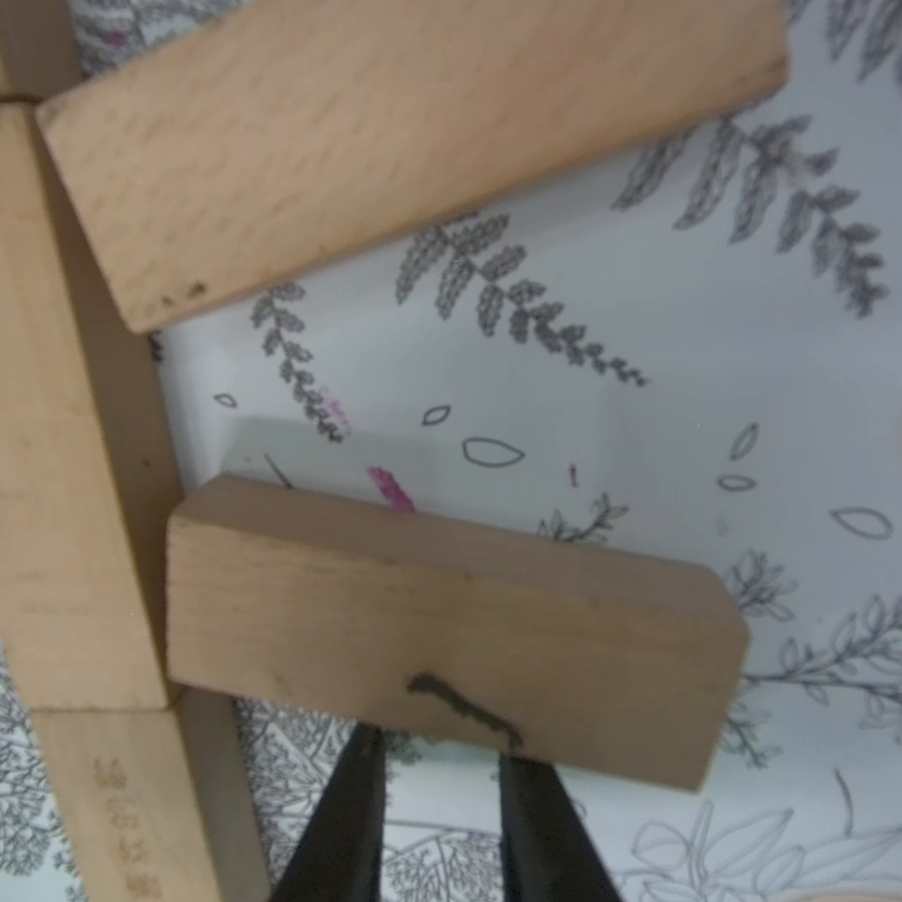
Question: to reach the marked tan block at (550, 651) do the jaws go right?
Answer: Yes.

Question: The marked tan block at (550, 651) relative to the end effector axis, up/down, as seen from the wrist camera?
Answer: Up by 2.9 cm.

